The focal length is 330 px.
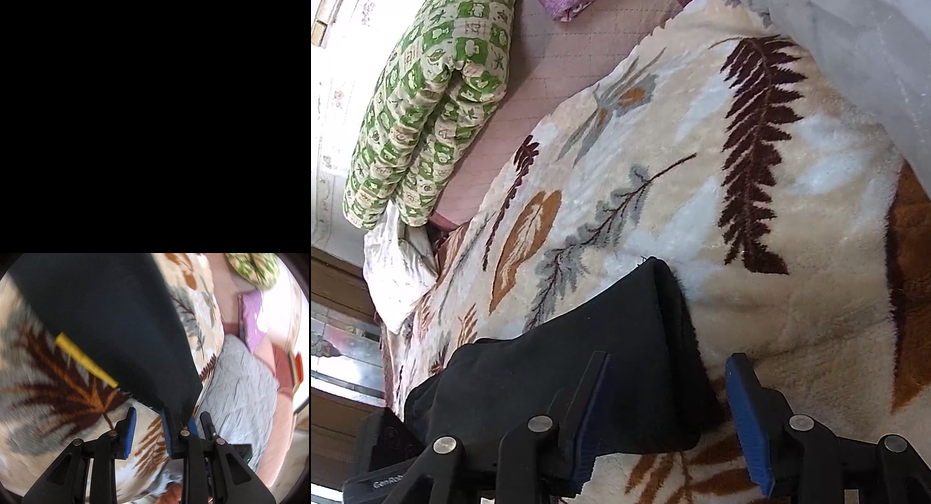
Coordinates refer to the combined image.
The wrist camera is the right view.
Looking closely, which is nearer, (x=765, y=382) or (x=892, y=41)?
(x=892, y=41)

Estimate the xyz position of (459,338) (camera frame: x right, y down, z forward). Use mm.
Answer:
(-254, 126, 461)

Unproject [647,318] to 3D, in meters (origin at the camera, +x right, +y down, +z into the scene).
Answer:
(0.014, 0.036, 0.175)

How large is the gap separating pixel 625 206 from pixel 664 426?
16.6cm

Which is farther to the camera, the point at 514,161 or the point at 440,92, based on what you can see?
the point at 514,161

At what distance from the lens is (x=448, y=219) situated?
69.0 cm

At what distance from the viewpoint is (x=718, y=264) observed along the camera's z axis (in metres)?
0.17

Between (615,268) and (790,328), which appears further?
(615,268)

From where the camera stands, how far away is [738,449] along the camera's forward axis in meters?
0.12

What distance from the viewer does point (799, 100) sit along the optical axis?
0.17 metres

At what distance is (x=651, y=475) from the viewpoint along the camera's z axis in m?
0.15

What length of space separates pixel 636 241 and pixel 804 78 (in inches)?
6.39

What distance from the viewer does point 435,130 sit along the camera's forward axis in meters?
0.44

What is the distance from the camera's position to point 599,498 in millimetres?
163

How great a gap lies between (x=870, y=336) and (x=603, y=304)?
0.15 metres

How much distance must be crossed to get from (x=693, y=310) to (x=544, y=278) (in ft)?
0.59

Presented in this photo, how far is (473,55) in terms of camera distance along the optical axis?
31.9 centimetres
